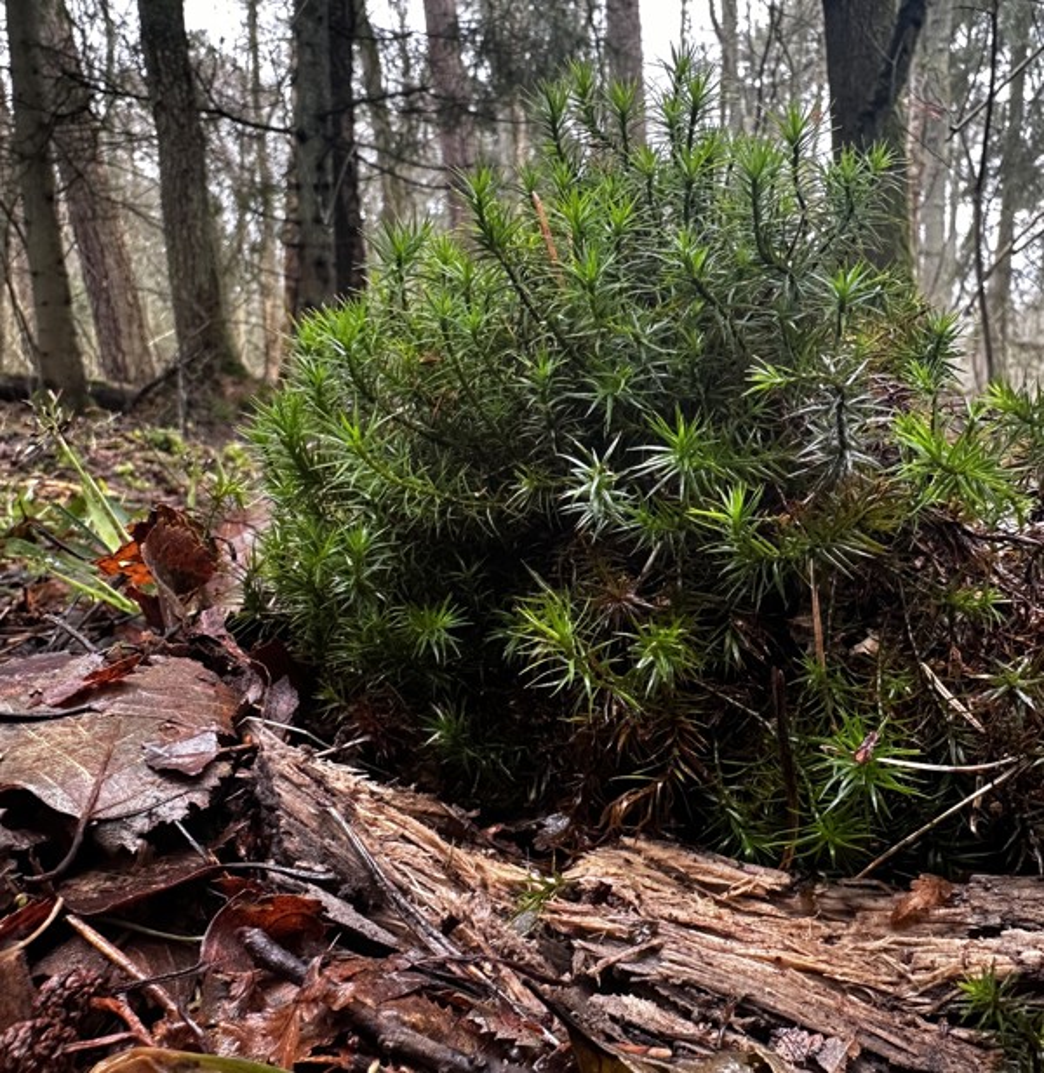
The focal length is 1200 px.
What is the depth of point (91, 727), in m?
0.252
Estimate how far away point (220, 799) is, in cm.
24.2
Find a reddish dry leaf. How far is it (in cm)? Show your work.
Position in the image: (131, 882)
Edge pixels: (63, 899), (220, 865)
Size in pixels = √((220 - 63)² + (899 - 865)²) = 161 px
True size ≈ 2.9 cm
Distance from the camera = focal length × true size / size in pixels = 1200 × 2.9 / 161 = 21.6 cm
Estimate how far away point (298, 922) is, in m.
0.216
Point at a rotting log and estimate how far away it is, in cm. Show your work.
Position in the image: (662, 924)
Edge pixels: (272, 840), (1037, 979)
Size in pixels = √((1037 - 272)² + (979 - 840)²) = 778 px
True size ≈ 14.8 cm
Distance from the camera = focal length × true size / size in pixels = 1200 × 14.8 / 778 = 22.8 cm
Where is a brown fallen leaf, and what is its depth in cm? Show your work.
Position in the image: (921, 899)
Edge pixels: (891, 920), (947, 880)
Size in pixels = √((947 - 891)² + (920 - 880)²) = 69 px
True size ≈ 1.4 cm
Distance from the camera = focal length × true size / size in pixels = 1200 × 1.4 / 69 = 24.3 cm
